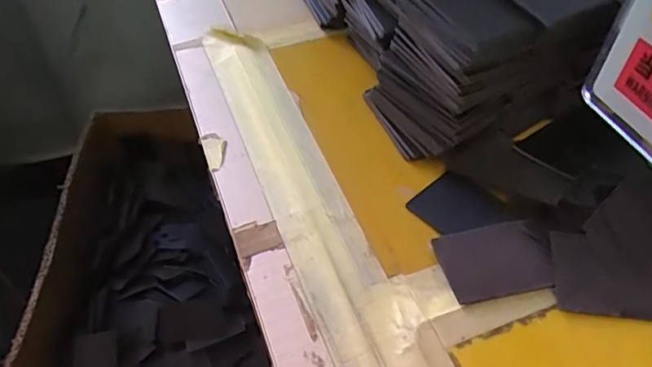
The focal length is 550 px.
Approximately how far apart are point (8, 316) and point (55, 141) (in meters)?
0.67

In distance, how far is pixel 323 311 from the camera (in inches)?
9.08

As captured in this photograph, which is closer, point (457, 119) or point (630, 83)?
point (630, 83)

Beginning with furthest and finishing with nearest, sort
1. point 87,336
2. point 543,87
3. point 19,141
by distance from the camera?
point 19,141, point 87,336, point 543,87

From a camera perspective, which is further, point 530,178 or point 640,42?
point 530,178

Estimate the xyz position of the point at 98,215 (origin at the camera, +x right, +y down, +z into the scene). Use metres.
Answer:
(-0.220, 0.031, 0.532)

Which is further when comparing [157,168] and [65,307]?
[157,168]

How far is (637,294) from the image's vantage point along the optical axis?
0.23m

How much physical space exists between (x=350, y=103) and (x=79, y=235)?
0.29 metres

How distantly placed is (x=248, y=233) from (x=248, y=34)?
14.9 centimetres

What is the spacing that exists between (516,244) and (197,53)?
22.7 centimetres

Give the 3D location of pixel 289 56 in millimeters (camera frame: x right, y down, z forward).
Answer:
(-23, -81, 353)

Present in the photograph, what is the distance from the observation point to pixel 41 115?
1.00 metres

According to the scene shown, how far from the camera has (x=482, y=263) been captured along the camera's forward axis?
0.764ft

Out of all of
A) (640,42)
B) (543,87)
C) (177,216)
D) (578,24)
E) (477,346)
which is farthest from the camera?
(177,216)

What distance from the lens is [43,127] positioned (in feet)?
3.40

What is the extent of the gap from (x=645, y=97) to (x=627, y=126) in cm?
1.7

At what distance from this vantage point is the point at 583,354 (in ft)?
0.69

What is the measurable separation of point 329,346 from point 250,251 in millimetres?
57

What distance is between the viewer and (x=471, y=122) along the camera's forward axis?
0.27 meters

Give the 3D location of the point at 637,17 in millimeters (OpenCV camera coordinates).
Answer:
(106, -56, 187)

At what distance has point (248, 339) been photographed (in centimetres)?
51.3

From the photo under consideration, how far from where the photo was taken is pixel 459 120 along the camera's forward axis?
26.0cm
